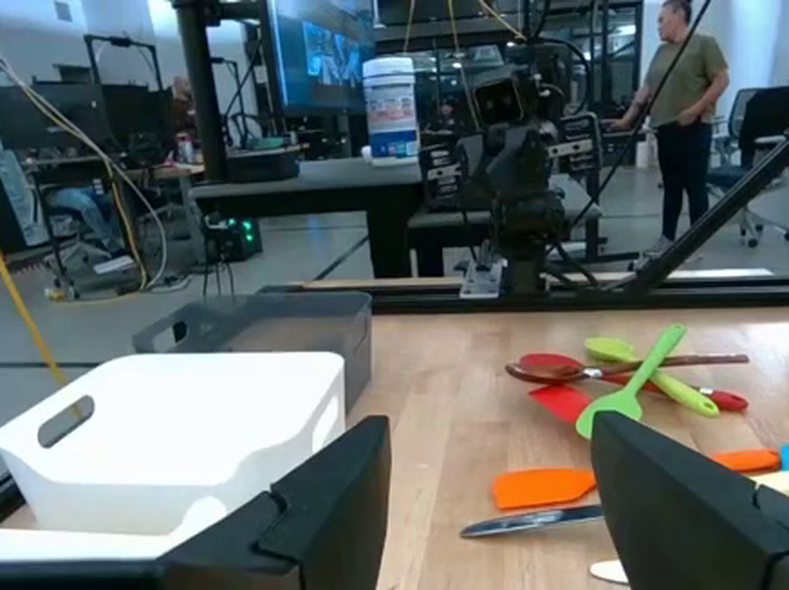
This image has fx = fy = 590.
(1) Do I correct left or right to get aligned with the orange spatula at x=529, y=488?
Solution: right
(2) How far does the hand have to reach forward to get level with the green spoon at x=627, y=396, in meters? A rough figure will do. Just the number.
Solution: 0.31
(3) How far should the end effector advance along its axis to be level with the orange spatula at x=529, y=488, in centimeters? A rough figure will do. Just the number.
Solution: 23
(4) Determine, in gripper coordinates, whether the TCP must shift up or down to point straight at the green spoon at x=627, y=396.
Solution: down
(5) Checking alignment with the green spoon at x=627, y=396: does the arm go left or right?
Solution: right
